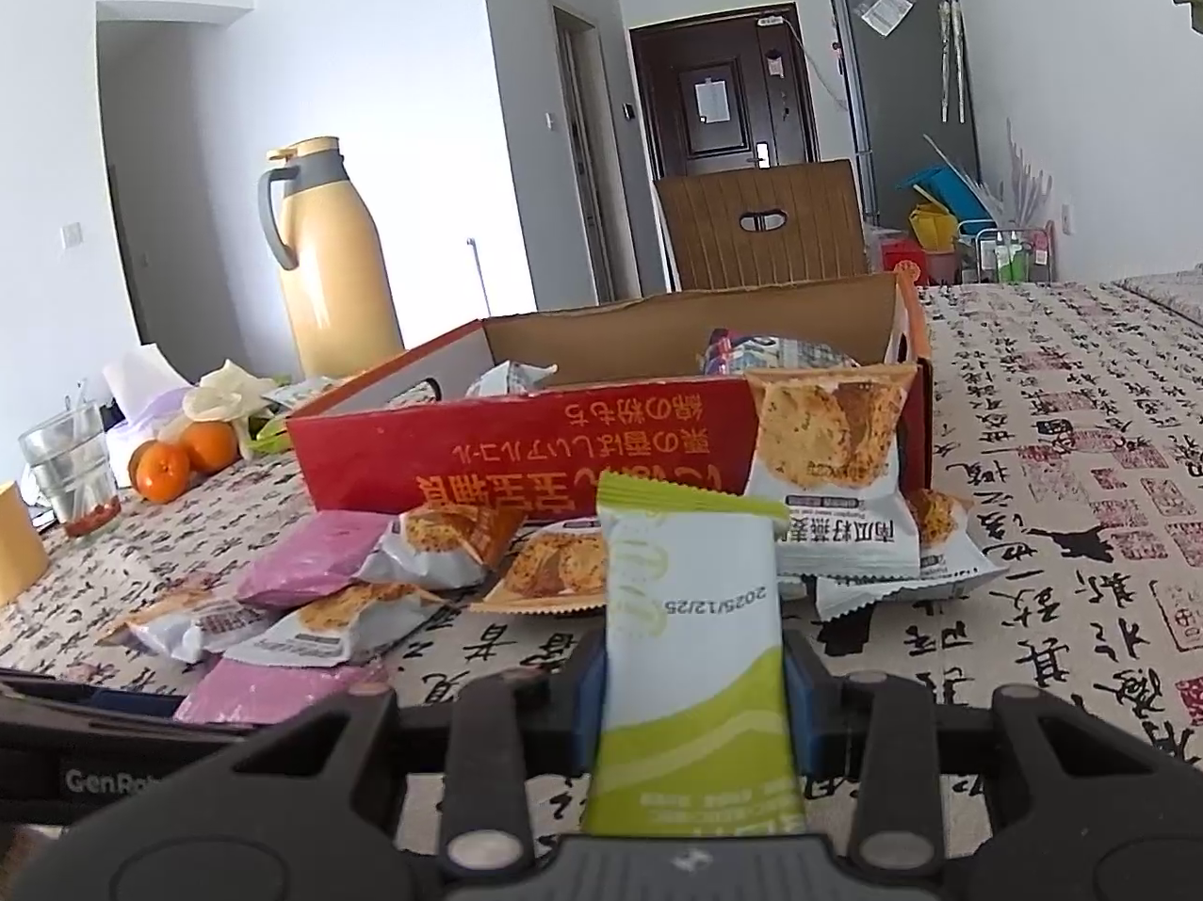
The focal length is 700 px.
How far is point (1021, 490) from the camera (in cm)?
29.4
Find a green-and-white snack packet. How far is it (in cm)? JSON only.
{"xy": [693, 749], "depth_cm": 11.5}
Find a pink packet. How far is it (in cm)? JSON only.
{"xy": [327, 546], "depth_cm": 29.5}
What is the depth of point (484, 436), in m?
0.304
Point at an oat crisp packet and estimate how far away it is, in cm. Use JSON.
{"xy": [824, 440], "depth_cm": 24.2}
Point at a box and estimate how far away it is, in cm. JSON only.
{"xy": [631, 406], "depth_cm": 28.1}
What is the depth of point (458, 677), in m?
0.232
